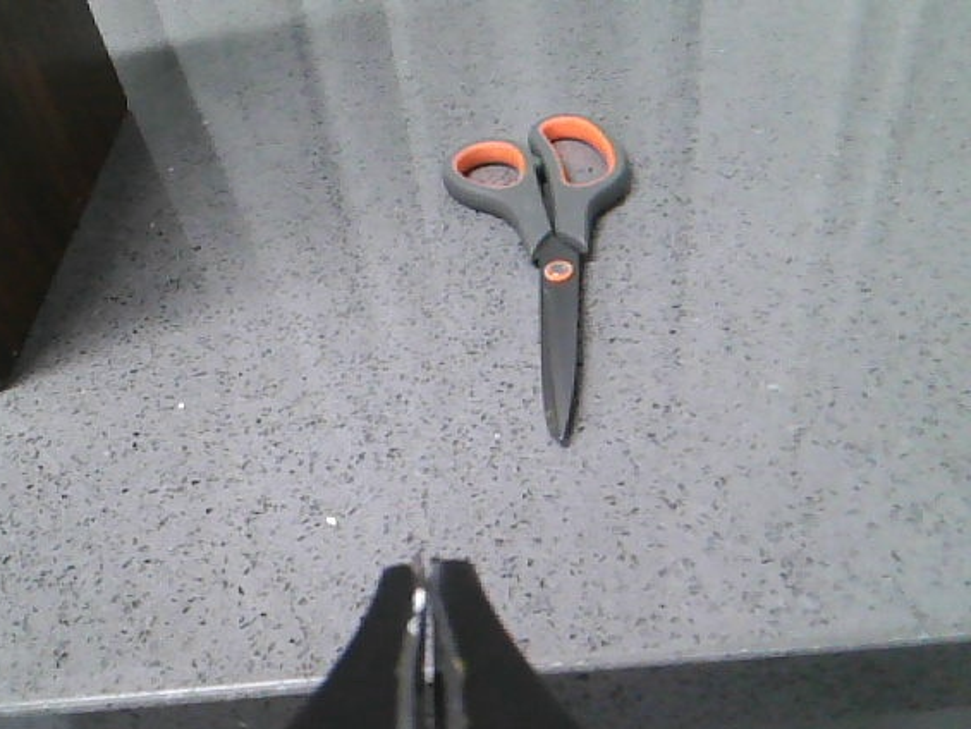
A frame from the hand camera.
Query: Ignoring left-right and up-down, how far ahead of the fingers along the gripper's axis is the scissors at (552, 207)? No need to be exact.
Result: The scissors at (552, 207): 262 mm.
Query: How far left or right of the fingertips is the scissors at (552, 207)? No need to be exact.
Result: It's 56 mm right.
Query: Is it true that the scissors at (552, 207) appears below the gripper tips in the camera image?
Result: No.
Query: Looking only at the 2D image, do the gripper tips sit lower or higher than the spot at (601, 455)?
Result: In the 2D image, the gripper tips appear lower than the spot at (601, 455).
